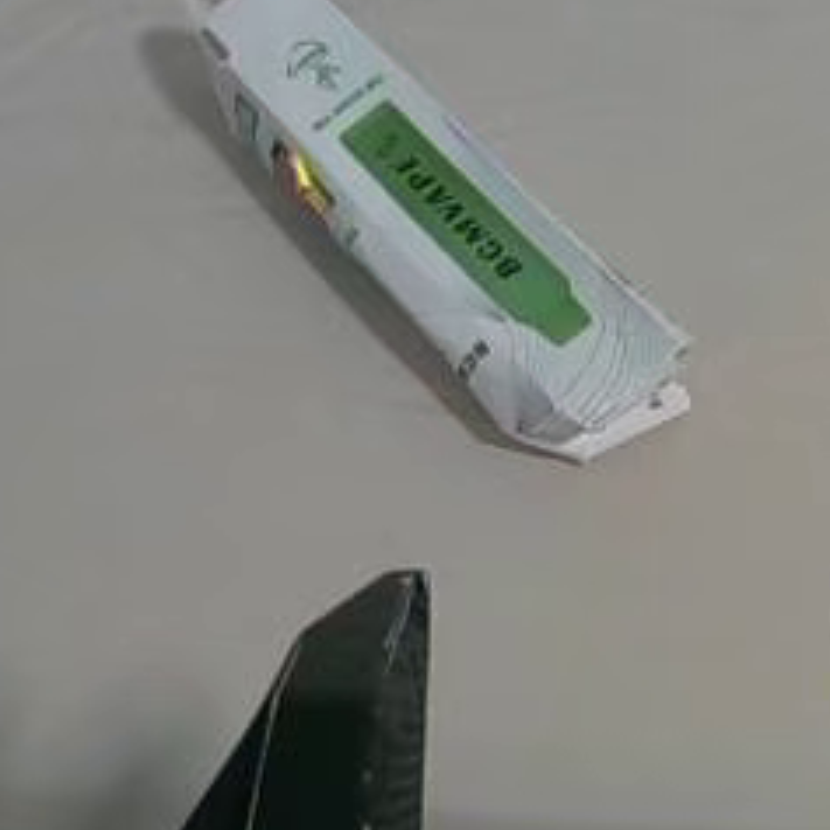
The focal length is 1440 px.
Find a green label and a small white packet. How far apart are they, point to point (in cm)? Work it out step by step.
Green label: pixel (446, 204), depth ≈ 33.2 cm
Small white packet: pixel (572, 362), depth ≈ 31.8 cm
Offset across the image ≈ 4.7 cm
Depth offset = 33.2 - 31.8 = 1.4 cm
Straight-line distance = √(offset across the image² + depth offset²) = √(4.7² + 1.4²) = 4.9 cm
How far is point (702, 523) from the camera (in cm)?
33.4
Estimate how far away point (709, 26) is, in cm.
39.8
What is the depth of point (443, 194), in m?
0.333
